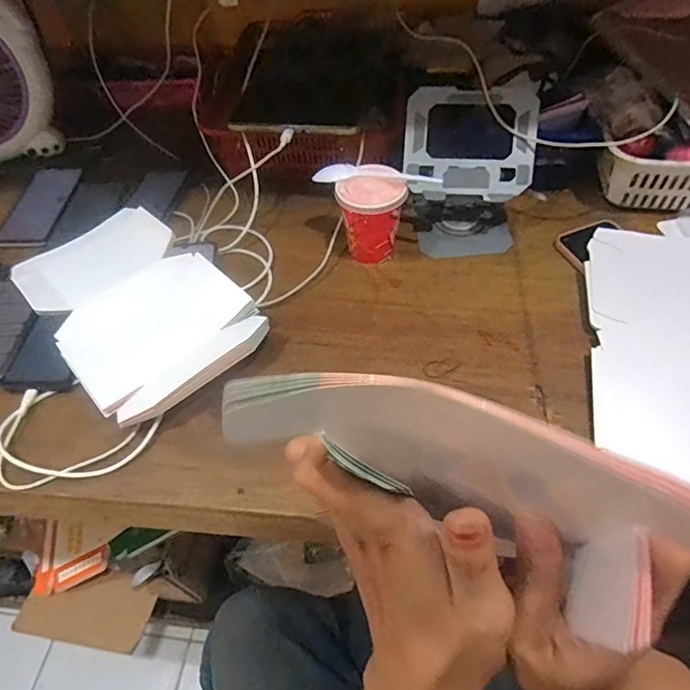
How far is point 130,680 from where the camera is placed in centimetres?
98.1

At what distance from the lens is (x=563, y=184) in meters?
0.654

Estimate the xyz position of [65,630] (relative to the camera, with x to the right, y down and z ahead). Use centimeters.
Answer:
(-42.0, 42.9, 75.3)

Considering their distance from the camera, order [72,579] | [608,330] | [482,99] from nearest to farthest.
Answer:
[608,330] → [482,99] → [72,579]

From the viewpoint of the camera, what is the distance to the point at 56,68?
0.781 m

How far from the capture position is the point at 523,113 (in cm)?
55.4

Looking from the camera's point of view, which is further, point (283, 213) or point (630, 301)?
point (283, 213)

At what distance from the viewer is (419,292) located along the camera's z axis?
0.562 metres

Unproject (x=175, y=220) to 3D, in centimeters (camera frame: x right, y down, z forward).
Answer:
(-22.0, -16.2, 65.0)

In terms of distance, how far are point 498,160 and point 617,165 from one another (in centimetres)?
14.2

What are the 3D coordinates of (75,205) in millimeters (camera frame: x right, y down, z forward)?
(-367, -190, 682)

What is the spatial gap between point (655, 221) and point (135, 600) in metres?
0.897

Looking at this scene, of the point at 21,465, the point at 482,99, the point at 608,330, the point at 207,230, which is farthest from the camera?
the point at 207,230

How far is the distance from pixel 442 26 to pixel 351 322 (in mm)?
434

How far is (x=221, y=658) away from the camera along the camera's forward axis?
1.713 feet

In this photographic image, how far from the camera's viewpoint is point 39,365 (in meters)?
0.522

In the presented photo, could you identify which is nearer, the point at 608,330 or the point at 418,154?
the point at 608,330

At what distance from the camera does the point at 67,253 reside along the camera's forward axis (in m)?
0.591

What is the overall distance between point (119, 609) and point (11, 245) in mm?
550

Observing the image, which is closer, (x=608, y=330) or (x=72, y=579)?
(x=608, y=330)

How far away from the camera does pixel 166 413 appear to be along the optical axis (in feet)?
1.570

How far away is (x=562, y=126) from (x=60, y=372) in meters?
0.609

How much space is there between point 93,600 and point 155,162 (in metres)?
0.669
